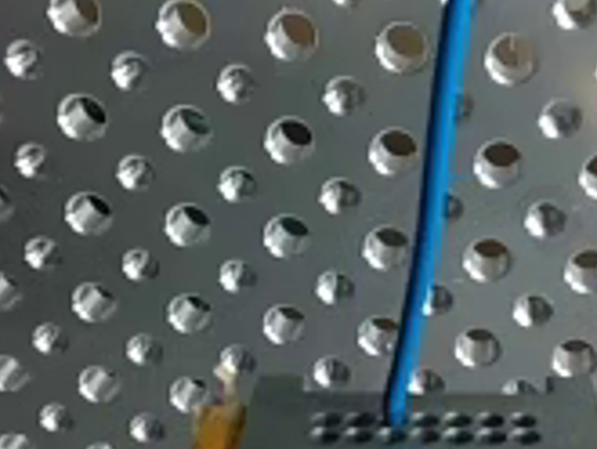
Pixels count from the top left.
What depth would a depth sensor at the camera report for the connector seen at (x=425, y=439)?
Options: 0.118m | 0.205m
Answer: 0.118m
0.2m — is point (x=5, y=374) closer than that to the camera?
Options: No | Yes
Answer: No
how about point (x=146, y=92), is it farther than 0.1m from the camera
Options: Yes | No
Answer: Yes
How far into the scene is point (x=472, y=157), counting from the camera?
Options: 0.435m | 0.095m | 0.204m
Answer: 0.204m
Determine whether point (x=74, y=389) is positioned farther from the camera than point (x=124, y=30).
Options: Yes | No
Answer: Yes
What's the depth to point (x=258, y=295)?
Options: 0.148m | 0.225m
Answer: 0.225m
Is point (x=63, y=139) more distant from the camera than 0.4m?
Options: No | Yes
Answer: No
